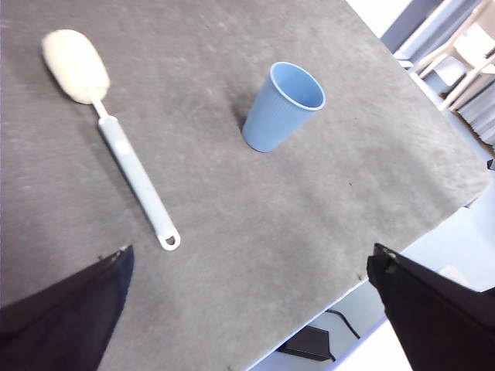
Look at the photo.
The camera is 33 centimetres above the tabletop.
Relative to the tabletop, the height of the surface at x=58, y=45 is 4 centimetres.
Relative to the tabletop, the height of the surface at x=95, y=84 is 3 centimetres.
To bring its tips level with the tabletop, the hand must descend 22 centimetres.
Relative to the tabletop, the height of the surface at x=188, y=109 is 0 centimetres.
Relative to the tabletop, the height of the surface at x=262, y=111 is 6 centimetres.
